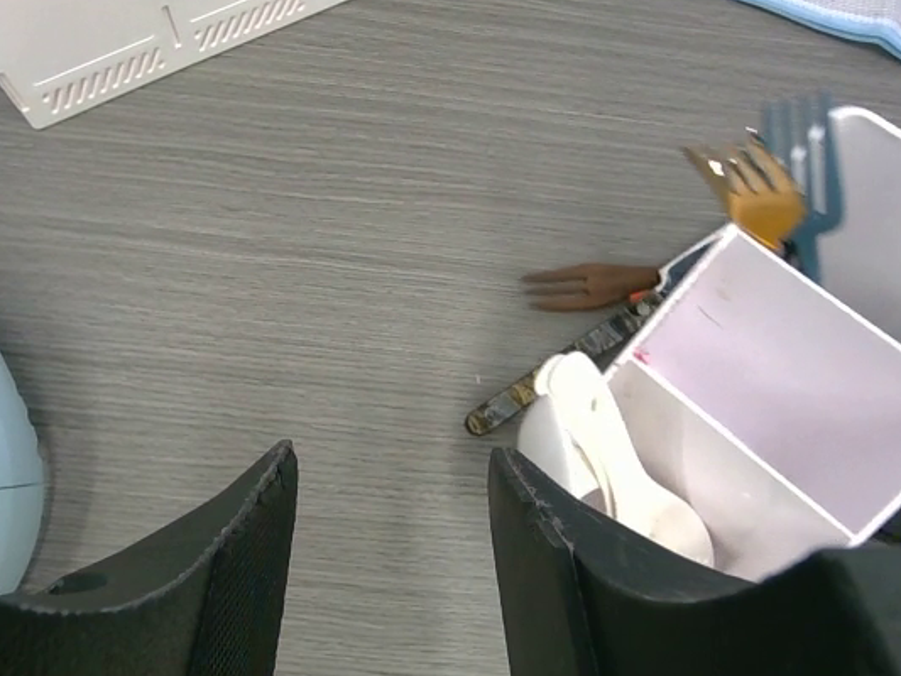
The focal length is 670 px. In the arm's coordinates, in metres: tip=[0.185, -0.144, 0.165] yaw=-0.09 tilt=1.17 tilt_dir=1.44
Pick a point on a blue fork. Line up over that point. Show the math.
Blue fork: at (797, 125)
Where the gripper would land: (370, 524)
Offset right in the picture ~ 0.135 m
Offset up in the picture ~ 0.120 m
Picture right, in the arm's axes = (cos(yaw), sin(yaw)) = (cos(-0.09), sin(-0.09)) = (0.996, -0.090)
Picture up, in the arm's axes = (-sin(yaw), cos(yaw)) = (0.090, 0.996)
Move = offset right * picture right + offset up * picture up = 0.135 * (0.996, -0.090) + 0.120 * (0.090, 0.996) = (0.145, 0.107) m
Goal = tip + move = (0.185, -0.144) + (0.145, 0.107) = (0.330, -0.037) m
Distance to move = sqrt(0.145**2 + 0.107**2) = 0.180 m
Lined up before moving (within 0.02 m)? 0.180 >= 0.02, so no
